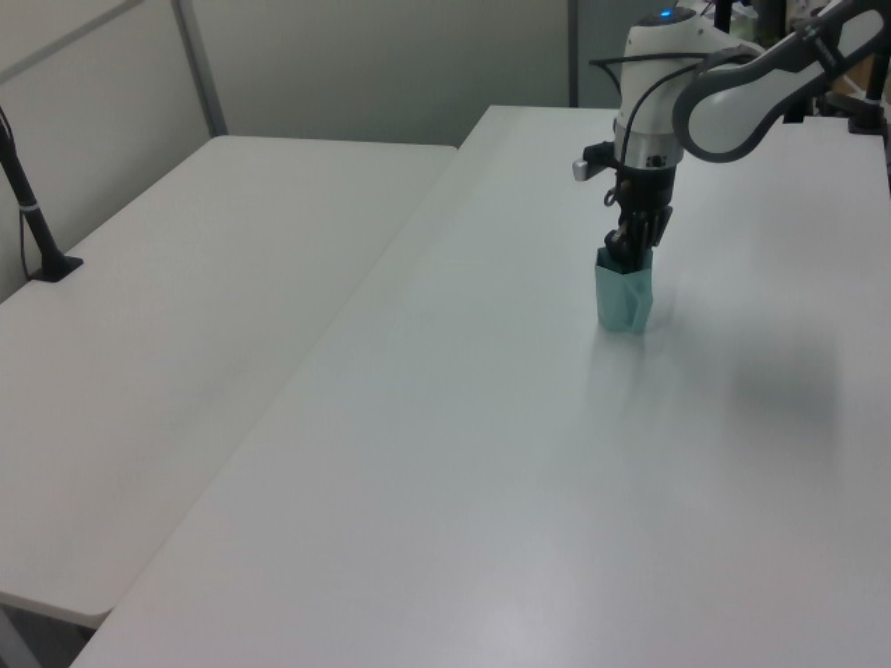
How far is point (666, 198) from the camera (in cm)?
109.7
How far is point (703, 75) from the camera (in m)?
0.930
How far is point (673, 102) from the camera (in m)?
1.008
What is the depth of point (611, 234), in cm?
111.4
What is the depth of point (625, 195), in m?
1.102
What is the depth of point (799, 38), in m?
0.856
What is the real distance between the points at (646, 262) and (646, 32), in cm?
33.2
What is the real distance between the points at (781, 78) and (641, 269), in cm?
37.7
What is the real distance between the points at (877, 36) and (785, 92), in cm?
9.5
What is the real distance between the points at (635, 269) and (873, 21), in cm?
43.6
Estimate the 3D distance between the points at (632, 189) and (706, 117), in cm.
19.1
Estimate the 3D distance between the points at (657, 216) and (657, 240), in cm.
5.5
